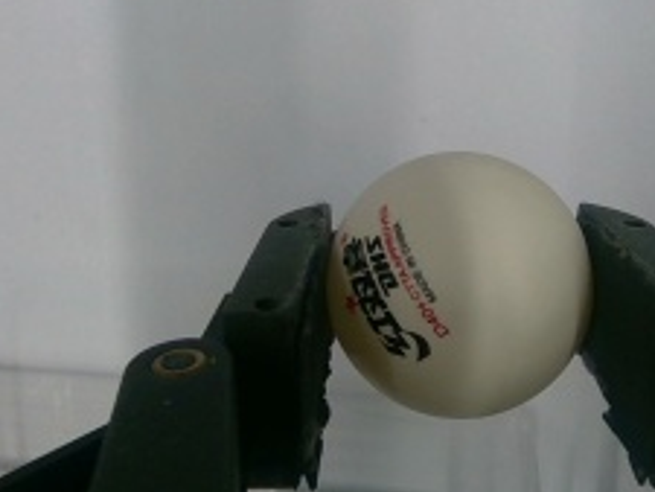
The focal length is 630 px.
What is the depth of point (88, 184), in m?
0.271
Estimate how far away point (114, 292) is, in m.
0.280
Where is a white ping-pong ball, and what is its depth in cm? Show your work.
Pixel: (481, 260)
Edges: (459, 152), (459, 417)
Size in the image = 417 − 152 = 265 px
Physical size ≈ 3.5 cm
Distance from the camera = focal length × physical size / size in the image = 630 × 3.5 / 265 = 8.3 cm
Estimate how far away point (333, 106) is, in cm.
24.9
